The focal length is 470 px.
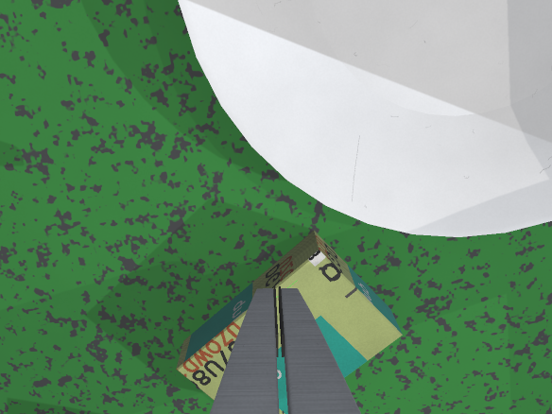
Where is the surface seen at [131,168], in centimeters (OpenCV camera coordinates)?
(-6.7, -1.8, 21.9)

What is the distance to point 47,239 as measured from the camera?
22.9cm

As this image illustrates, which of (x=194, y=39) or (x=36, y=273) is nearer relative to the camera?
(x=194, y=39)

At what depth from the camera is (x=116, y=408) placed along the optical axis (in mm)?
262

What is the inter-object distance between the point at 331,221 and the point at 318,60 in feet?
0.24

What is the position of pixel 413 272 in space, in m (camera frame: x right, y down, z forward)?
(0.069, 0.033, 0.239)

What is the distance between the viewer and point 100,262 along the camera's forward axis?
234 millimetres

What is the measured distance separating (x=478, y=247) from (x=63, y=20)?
0.21 m

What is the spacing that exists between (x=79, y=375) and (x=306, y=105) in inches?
7.42

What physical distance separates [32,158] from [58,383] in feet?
0.41

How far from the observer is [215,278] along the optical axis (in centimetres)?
23.8

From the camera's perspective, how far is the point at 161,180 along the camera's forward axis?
221 mm

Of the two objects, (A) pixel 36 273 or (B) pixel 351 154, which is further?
(A) pixel 36 273

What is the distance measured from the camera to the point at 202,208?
226mm

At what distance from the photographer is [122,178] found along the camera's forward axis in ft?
0.72

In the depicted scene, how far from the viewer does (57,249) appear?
231 millimetres

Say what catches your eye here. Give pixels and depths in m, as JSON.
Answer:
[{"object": "box", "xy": [328, 299], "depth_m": 0.214}]
